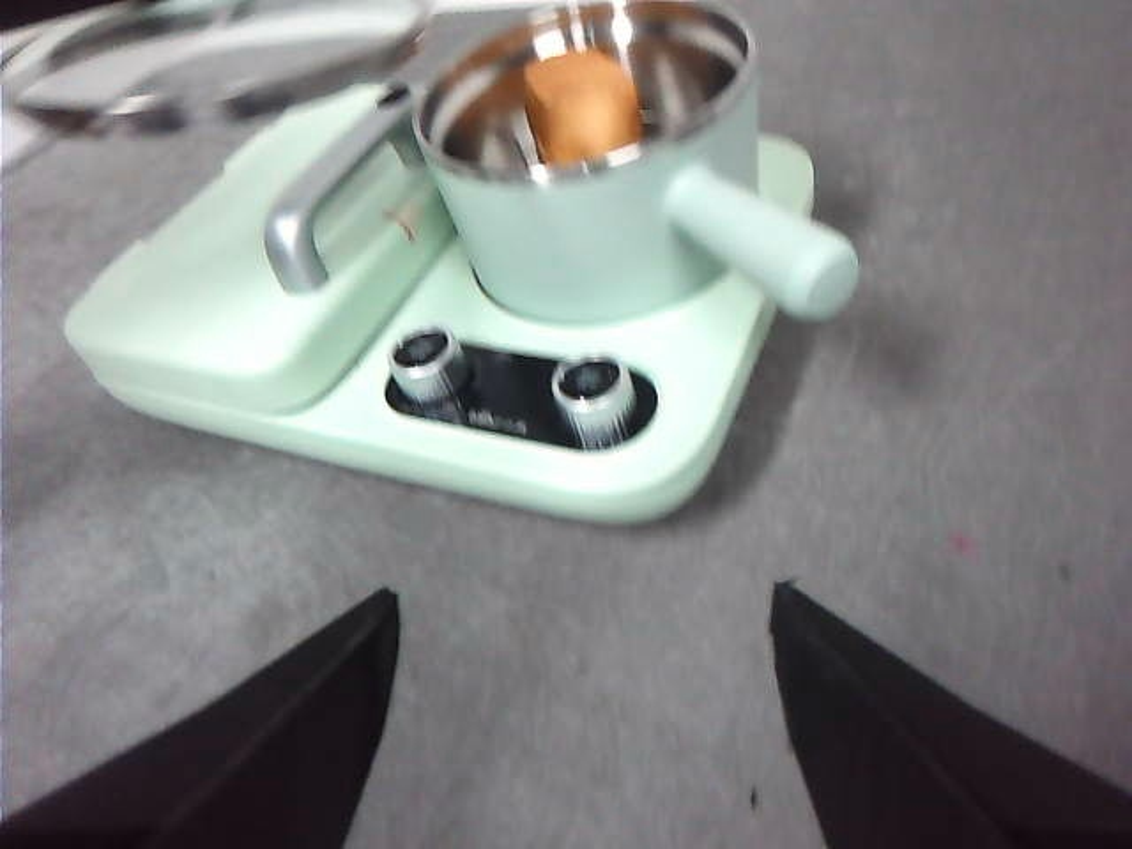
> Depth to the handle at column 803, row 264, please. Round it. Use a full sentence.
From the lens, the handle at column 803, row 264 is about 28 centimeters away.
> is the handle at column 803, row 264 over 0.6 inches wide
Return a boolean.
true
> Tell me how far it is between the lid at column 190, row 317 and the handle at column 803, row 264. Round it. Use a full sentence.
Going straight from the lid at column 190, row 317 to the handle at column 803, row 264 covers 30 centimeters.
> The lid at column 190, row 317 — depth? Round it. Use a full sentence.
From the viewpoint of this photo, the lid at column 190, row 317 is 40 centimeters away.
